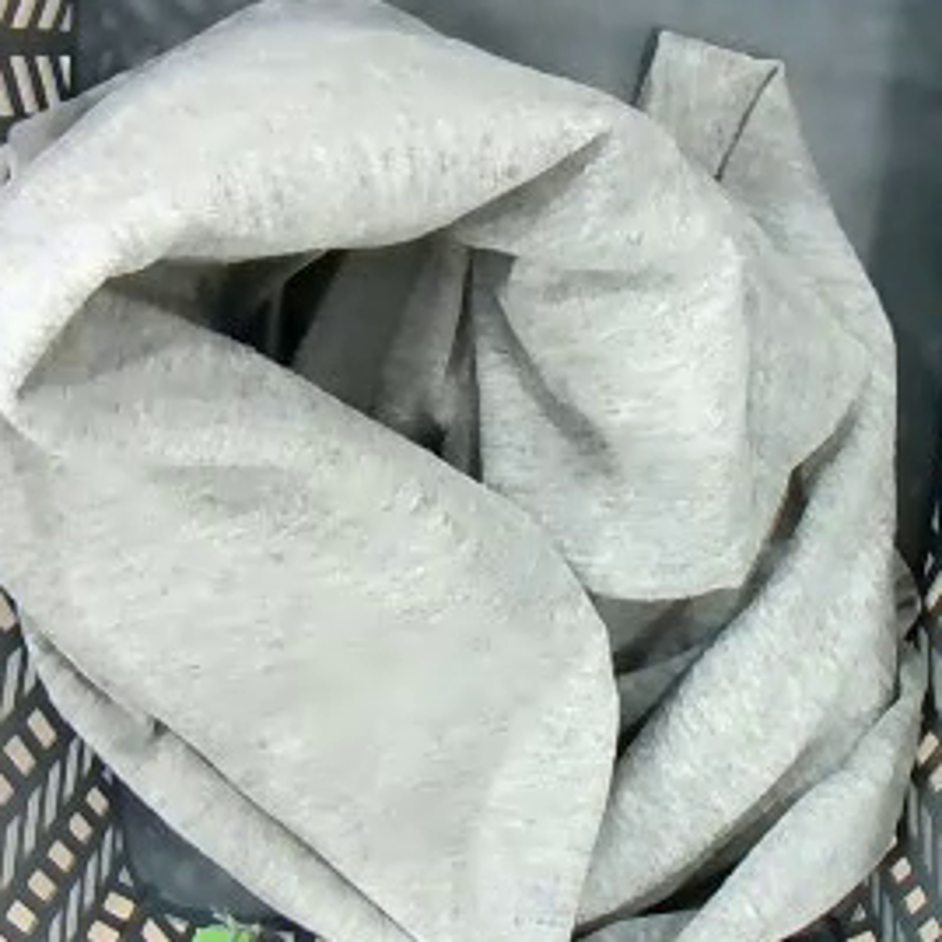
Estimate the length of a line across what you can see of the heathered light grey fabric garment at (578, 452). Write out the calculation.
Real span ≈ 18.4 cm
Edges: (70, 721), (872, 297)
Span in the image = √((872 - 70)² + (721 - 297)²) = 907 px
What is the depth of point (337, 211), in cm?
17.2
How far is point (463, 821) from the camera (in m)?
0.245
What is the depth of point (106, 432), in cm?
17.4
